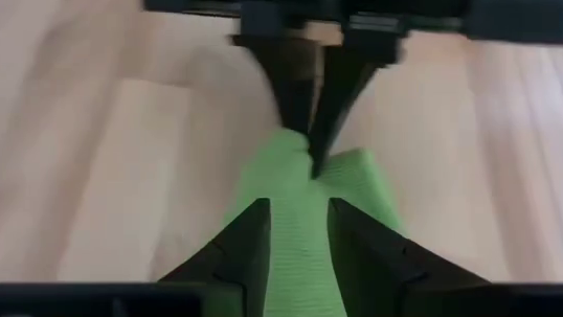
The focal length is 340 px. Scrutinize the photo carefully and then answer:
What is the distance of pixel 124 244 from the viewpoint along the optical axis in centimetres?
16.8

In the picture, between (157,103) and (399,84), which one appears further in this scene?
(399,84)

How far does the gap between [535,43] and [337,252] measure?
0.102 meters

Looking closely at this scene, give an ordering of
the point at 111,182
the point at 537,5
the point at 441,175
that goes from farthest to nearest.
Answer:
the point at 441,175 > the point at 111,182 > the point at 537,5

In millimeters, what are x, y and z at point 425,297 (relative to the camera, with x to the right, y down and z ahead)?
(23, 22, 54)

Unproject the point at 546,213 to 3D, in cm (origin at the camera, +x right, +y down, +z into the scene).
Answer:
(17.8, 3.7, 23.2)

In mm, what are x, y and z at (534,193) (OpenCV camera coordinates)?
(173, 24, 237)

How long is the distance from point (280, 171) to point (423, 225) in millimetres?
100

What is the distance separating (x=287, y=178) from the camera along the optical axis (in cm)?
17.2

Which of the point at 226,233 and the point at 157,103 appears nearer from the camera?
the point at 226,233

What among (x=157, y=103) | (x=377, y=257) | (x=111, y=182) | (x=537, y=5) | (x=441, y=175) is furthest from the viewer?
(x=441, y=175)

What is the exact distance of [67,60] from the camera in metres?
0.199

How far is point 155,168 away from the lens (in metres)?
0.186

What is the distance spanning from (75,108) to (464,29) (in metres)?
0.197

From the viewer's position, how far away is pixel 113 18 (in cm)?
21.6

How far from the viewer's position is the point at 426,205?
0.704ft

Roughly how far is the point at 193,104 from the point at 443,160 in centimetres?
16.8

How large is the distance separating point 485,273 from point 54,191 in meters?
0.246

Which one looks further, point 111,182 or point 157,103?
point 157,103

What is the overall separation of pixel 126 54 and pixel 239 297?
7.88 inches

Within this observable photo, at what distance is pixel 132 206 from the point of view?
0.176 meters

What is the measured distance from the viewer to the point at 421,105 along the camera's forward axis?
0.244 m

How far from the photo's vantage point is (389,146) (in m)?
0.225
